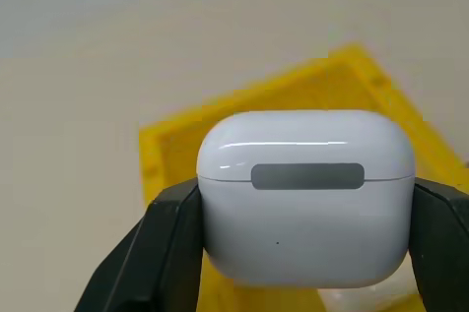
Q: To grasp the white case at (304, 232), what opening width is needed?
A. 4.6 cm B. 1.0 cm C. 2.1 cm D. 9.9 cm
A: A.
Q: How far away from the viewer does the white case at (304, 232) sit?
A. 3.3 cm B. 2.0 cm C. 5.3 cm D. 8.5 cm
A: D.
